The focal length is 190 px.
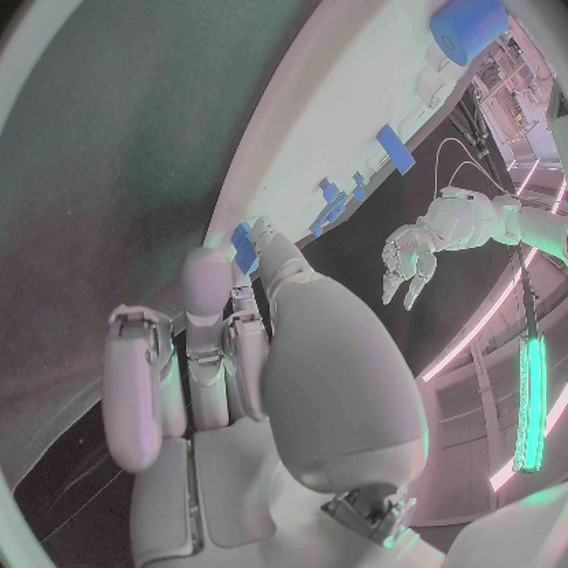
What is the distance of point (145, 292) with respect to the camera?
105mm

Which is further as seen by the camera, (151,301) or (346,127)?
(151,301)

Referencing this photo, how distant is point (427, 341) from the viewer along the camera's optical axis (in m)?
1.03

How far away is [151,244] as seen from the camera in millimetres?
81

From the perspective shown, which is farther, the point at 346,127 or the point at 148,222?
the point at 346,127

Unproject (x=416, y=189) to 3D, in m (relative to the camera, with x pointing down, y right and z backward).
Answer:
(-0.335, 0.563, -0.635)

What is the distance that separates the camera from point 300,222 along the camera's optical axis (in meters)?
0.25

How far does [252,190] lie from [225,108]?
3.7cm

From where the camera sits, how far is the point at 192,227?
0.332 feet

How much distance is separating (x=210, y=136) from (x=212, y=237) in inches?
2.46

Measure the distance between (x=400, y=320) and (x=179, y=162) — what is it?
4.281 ft

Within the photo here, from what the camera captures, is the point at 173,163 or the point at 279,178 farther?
the point at 279,178

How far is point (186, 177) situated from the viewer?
0.231 feet

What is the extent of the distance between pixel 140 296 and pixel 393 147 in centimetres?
21.5

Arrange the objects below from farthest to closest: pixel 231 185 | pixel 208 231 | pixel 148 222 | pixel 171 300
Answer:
pixel 171 300
pixel 208 231
pixel 231 185
pixel 148 222

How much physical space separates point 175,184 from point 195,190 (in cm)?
1.3

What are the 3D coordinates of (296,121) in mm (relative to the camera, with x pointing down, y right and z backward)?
(-53, 5, -65)

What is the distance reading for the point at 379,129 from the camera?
0.12 m

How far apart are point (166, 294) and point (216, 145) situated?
0.10 meters

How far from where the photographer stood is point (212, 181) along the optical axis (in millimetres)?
86

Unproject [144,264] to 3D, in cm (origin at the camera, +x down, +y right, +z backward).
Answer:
(-1.0, -7.8, -8.7)

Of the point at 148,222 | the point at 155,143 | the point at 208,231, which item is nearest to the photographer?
the point at 155,143

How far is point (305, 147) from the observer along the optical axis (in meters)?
0.09
